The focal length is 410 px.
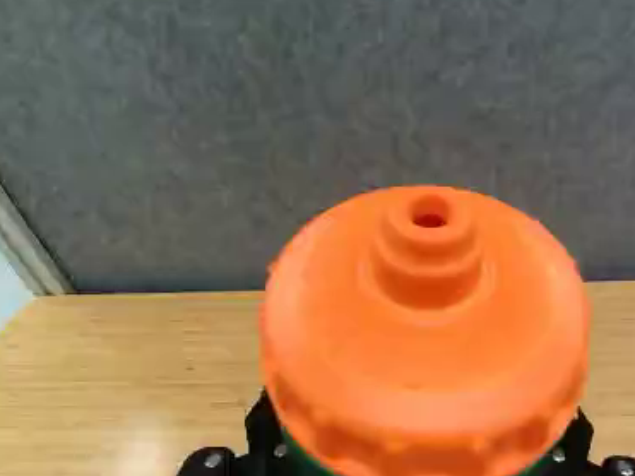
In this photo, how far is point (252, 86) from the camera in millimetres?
445

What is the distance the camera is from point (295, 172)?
0.490 metres

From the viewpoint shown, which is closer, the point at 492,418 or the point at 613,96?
the point at 492,418

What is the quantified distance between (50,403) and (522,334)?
529 millimetres

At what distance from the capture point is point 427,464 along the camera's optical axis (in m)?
0.060

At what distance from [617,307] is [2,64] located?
0.699 metres

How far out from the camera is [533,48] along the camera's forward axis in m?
0.368

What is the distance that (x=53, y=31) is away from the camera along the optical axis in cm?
45.2

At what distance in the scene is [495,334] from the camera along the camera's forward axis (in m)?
0.065

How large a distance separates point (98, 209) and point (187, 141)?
0.157m

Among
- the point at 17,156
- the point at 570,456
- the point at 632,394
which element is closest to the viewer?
the point at 570,456

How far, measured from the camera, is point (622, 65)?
35.7cm

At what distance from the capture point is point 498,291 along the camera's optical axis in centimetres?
7.0

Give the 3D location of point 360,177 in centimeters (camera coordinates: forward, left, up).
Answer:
(47.9, -5.1, 6.9)

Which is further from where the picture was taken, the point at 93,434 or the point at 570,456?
the point at 93,434

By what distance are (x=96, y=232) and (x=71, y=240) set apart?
40mm

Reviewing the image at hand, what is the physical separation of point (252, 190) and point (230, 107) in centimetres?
9.5

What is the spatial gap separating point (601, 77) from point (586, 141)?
0.065 meters

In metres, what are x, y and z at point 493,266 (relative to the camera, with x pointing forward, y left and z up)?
(0.074, -0.034, -0.005)

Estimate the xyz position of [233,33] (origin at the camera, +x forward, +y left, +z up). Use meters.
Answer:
(0.421, 0.071, 0.186)

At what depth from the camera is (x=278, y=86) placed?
0.440 meters

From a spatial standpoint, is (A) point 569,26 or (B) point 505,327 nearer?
(B) point 505,327

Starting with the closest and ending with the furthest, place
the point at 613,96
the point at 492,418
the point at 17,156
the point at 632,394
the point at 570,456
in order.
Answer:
1. the point at 492,418
2. the point at 570,456
3. the point at 632,394
4. the point at 613,96
5. the point at 17,156
